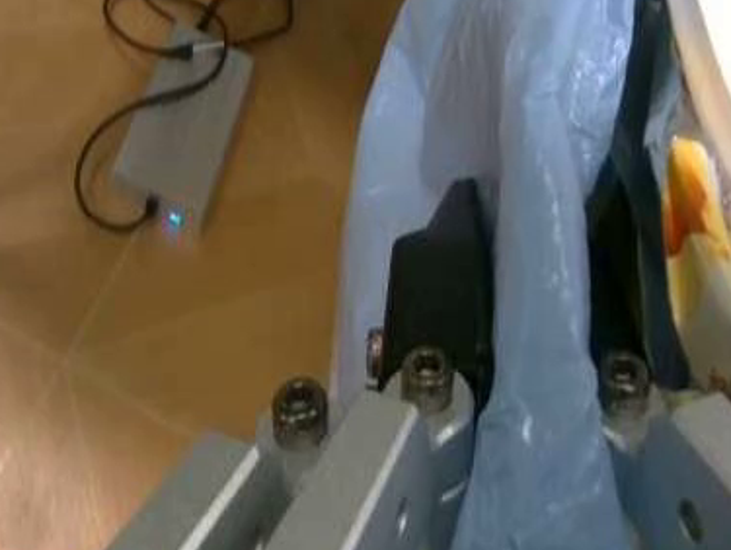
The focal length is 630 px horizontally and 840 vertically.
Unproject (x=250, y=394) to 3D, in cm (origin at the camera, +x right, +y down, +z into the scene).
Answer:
(-16.1, 12.7, 94.4)

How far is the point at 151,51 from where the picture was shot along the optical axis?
3.538ft

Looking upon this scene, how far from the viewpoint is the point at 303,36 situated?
1.195 m

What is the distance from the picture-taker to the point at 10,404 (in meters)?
0.851

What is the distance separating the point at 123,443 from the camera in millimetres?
877

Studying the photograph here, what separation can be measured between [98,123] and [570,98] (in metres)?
1.018

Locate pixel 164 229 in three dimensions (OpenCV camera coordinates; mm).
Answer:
(-297, -54, 987)

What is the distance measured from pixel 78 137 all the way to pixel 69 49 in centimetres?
12.2

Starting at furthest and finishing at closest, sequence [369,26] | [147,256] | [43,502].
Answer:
[369,26], [147,256], [43,502]

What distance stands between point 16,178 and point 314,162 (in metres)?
0.438

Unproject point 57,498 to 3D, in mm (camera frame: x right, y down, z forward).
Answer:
(-373, 203, 835)

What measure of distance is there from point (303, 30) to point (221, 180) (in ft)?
0.987

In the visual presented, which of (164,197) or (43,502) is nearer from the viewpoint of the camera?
(43,502)

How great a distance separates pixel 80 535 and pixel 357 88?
697 millimetres

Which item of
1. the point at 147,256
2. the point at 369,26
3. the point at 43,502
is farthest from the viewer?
the point at 369,26

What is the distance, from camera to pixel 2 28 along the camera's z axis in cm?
101.0

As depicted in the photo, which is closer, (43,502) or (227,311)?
(43,502)

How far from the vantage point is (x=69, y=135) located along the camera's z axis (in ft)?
3.236

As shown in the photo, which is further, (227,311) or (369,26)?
(369,26)

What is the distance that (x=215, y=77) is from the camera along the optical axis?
106.5 cm

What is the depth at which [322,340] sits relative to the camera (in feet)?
3.293

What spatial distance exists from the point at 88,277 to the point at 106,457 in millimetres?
191

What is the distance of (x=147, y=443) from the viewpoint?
2.900ft
